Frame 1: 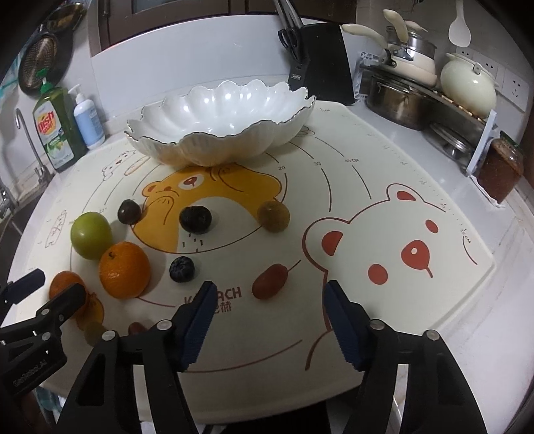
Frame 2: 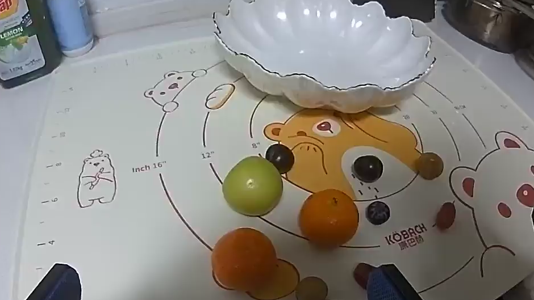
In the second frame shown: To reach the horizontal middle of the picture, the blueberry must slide left.
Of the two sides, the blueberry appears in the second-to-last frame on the left.
